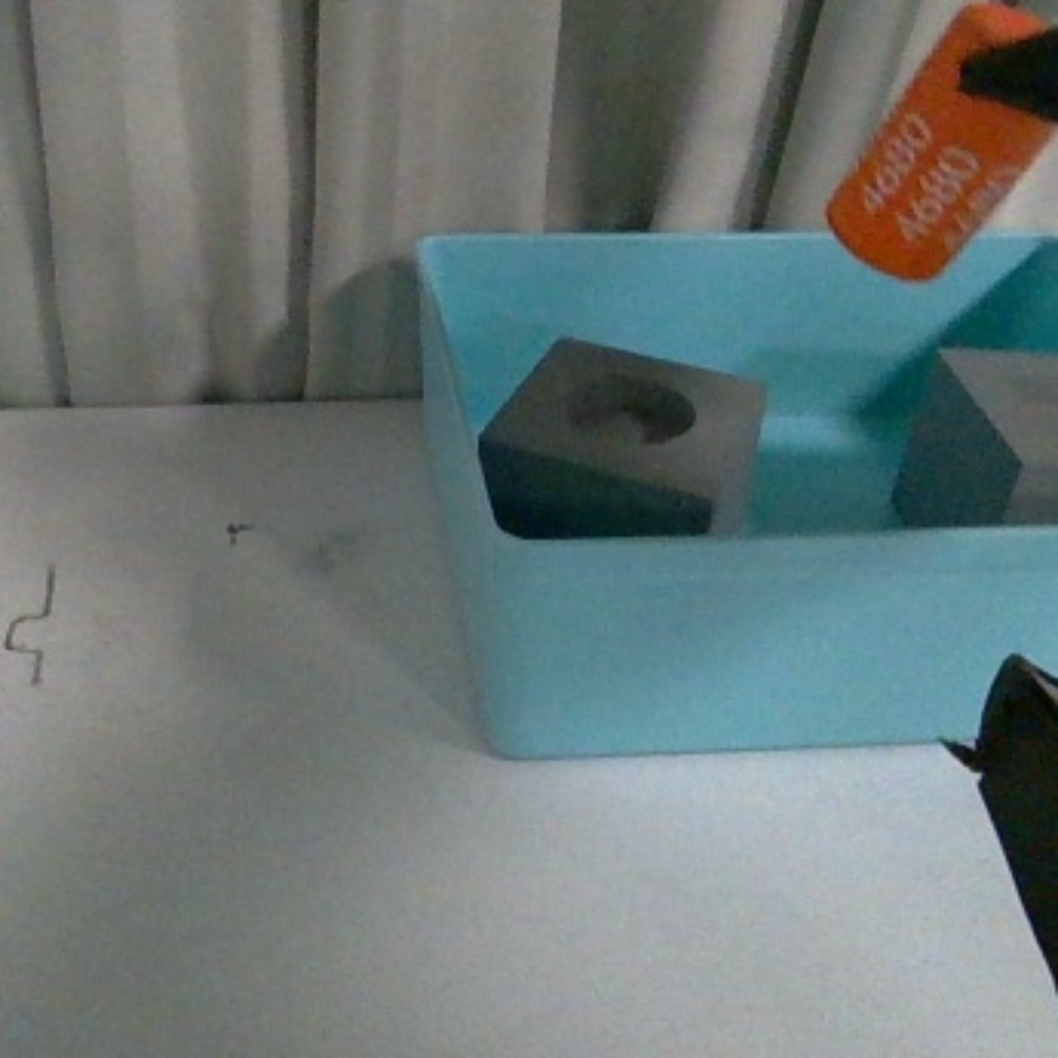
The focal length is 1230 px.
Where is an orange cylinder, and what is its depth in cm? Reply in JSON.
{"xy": [946, 157], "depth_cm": 35.7}
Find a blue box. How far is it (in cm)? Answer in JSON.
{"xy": [713, 673], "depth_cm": 40.7}
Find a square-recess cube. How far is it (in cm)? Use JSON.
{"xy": [1019, 440], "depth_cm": 45.9}
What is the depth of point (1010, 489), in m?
0.453
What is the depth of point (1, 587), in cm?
51.5
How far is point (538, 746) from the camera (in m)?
0.429
